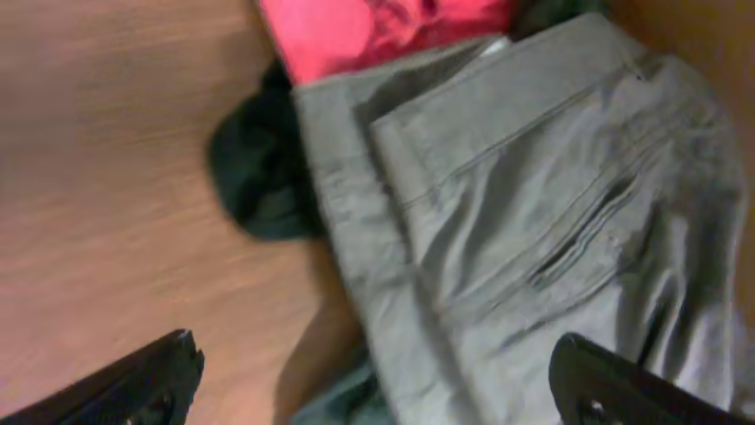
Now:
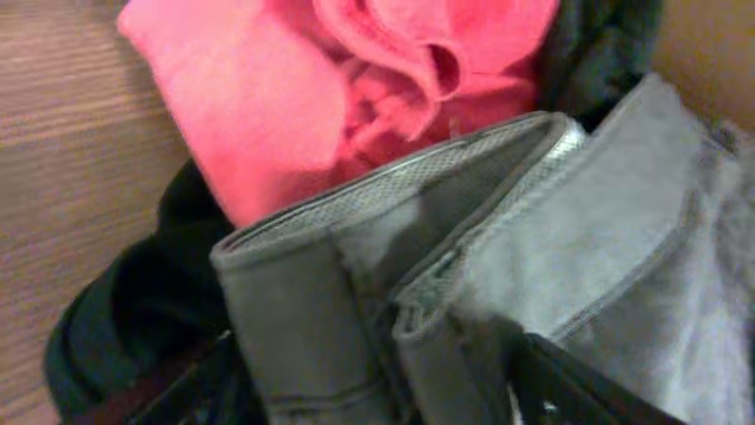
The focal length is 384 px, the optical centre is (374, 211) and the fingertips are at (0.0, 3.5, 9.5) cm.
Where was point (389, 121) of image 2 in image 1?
[393, 34]
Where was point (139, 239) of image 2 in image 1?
[246, 100]
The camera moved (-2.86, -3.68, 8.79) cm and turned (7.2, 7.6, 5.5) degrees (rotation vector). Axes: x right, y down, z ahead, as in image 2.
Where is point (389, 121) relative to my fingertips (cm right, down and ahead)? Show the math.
Match in image 1: (393, 34)
Lens distortion: small
Without the rotation = (393, 34) rotated by (-7.2, -7.6, -5.5) degrees = (328, 90)
Disparity in x = 328 − 389 = -61 px
Pixels from centre = 328 − 374 = -46 px
Depth = (focal length × move right − pixels from centre × move ahead) / disparity = (384 × (-2.86) − (-46) × 8.79) / (-61) = (-1098.24 − (-404.34)) / (-61) = -693.9 / (-61) = 11.4 cm
Right of the camera = (x − centre x) × depth / focal length = (389 − 374) × 11.4 / 384 = 0.4 cm
Down from the camera = (y − centre y) × depth / focal length = (121 − 211) × 11.4 / 384 = -2.7 cm
From the fingertips = (right, down, depth) − fingertips = (0.4, -2.7, 11.4) − (0.0, 3.5, 9.5) = (0.4, -6.2, 1.9) cm
Between the fingers? no
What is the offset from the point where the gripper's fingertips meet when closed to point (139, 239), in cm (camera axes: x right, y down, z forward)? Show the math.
Match in image 1: (246, 100)
Lens distortion: small
Without the rotation = (246, 100) rotated by (-7.2, -7.6, -5.5) degrees = (183, 161)
Disparity in y = 161 − 239 = -78 px
Pixels from centre = 161 − 211 = -50 px
Depth = (focal length × move down − pixels from centre × move ahead) / disparity = (384 × (-3.68) − (-50) × 8.79) / (-78) = (-1413.12 − (-439.5)) / (-78) = -973.62 / (-78) = 12.5 cm
Right of the camera = (x − centre x) × depth / focal length = (139 − 374) × 12.5 / 384 = -7.6 cm
Down from the camera = (y − centre y) × depth / focal length = (239 − 211) × 12.5 / 384 = 0.9 cm
From the fingertips = (right, down, depth) − fingertips = (-7.6, 0.9, 12.5) − (0.0, 3.5, 9.5) = (-7.6, -2.6, 3.0) cm
Between the fingers? no
